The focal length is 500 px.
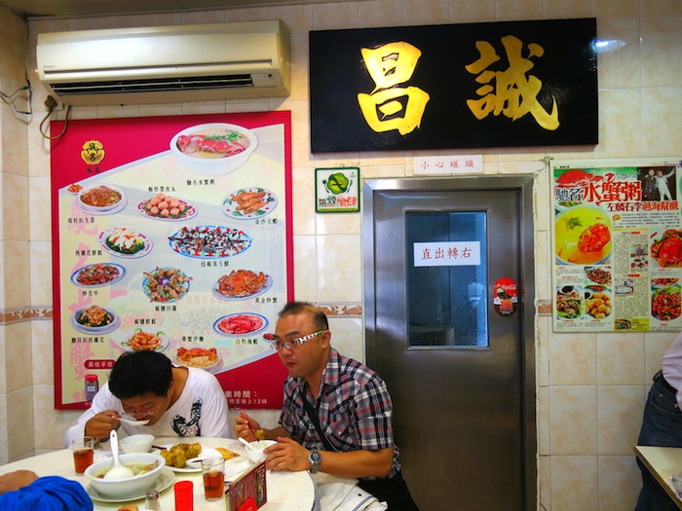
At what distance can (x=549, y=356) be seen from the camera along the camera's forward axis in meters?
2.62

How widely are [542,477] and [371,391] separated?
122 cm

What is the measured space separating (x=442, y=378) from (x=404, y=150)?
48.5 inches

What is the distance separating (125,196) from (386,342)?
1.64 metres

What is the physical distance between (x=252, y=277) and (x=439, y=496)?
60.9 inches

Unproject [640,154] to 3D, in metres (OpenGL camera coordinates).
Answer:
(1.54, 0.52, -2.59)

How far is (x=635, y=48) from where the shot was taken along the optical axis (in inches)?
102

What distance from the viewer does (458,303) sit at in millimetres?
2732

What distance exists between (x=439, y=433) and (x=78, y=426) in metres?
1.75

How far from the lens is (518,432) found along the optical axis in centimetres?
267

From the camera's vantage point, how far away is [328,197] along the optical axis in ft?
8.84

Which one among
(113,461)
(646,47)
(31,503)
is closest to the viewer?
(31,503)

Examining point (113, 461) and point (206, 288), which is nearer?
point (113, 461)

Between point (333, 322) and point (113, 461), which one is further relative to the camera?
point (333, 322)

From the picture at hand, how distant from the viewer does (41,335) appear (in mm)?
2820

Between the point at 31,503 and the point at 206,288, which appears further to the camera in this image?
the point at 206,288

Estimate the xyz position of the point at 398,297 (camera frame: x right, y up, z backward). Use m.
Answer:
(0.31, -0.23, -2.73)

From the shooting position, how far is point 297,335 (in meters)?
2.09

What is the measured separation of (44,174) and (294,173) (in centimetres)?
141

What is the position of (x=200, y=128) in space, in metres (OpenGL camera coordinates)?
(-0.77, 0.69, -2.74)

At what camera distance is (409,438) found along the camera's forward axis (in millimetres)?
2713

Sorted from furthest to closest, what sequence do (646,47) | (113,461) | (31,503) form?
(646,47), (113,461), (31,503)

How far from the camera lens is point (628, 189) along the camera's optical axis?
2.59m
